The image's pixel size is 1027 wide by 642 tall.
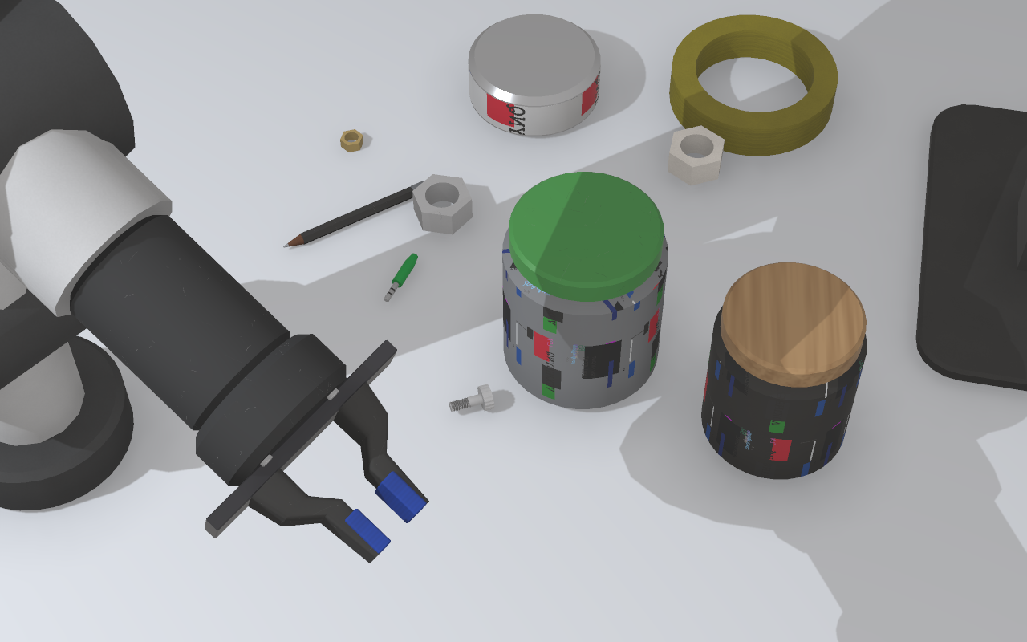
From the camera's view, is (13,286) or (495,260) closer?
(13,286)

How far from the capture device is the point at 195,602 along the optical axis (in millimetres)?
877

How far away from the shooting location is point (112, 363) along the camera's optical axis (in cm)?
93.1

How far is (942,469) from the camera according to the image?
3.037 feet

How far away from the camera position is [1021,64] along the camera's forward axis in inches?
44.26

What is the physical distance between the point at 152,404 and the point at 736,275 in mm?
350

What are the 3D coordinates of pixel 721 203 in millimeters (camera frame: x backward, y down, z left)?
(-1048, -73, -129)

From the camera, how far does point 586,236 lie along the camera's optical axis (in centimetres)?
88.6

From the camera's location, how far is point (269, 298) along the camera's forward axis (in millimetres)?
1002

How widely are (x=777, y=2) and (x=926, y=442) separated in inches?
14.48

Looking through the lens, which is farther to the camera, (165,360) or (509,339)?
(509,339)

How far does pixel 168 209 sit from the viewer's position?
62.9 centimetres

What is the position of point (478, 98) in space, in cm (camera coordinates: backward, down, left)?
(-107.9, -14.2, 2.2)

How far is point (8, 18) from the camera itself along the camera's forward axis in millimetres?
604

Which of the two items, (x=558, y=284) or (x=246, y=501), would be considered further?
(x=558, y=284)

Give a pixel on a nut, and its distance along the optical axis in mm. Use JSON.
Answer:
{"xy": [696, 144], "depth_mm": 1069}

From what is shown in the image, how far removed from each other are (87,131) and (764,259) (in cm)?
51.1

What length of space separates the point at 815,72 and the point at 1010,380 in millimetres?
250
